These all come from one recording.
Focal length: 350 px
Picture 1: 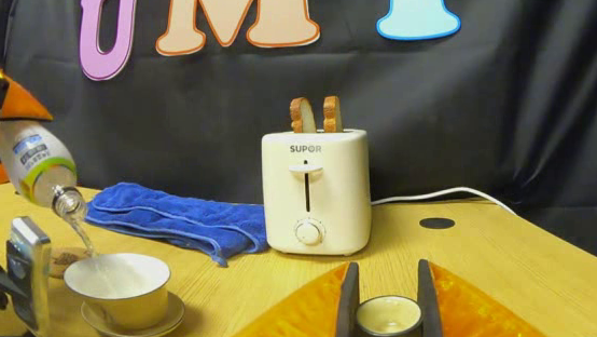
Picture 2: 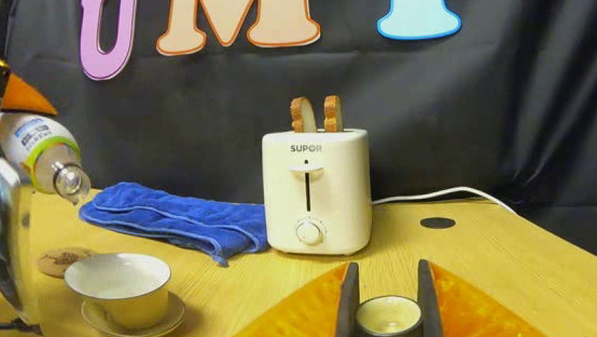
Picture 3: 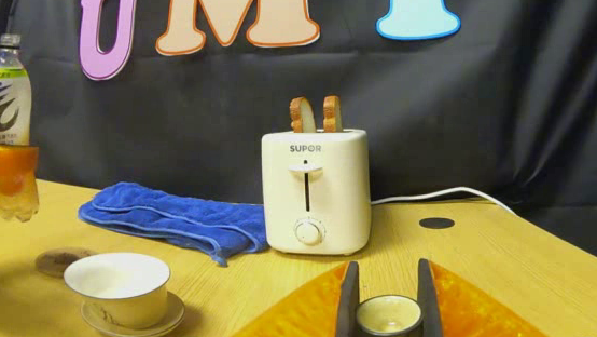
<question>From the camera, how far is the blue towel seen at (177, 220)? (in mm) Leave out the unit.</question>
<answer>505</answer>
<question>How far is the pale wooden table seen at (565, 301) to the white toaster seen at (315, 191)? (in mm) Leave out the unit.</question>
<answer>310</answer>
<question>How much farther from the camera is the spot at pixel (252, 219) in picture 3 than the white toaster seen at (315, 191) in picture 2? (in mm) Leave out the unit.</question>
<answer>103</answer>
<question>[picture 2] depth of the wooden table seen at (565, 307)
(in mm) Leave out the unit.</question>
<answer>217</answer>
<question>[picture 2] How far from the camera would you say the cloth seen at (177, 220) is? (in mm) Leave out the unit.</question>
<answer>504</answer>
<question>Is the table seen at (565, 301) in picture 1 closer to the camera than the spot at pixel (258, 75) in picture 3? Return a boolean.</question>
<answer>True</answer>
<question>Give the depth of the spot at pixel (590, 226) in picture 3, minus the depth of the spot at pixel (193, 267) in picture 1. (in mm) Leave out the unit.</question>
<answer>91</answer>
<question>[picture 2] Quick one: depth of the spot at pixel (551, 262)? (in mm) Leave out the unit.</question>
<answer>307</answer>
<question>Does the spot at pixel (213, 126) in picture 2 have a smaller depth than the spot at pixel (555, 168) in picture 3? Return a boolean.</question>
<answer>False</answer>
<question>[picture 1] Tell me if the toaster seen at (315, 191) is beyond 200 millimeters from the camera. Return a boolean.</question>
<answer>True</answer>
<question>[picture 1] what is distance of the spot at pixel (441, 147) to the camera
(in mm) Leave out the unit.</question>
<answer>634</answer>
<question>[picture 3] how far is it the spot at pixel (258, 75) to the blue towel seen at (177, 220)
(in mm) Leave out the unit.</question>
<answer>395</answer>
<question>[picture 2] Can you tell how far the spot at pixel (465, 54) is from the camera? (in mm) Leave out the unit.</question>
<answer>575</answer>
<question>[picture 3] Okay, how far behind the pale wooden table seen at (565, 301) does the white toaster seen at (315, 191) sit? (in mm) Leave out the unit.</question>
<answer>199</answer>
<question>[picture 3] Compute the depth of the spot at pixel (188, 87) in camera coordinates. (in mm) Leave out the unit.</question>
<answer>753</answer>
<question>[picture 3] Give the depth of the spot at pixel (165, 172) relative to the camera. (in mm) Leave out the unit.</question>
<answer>818</answer>
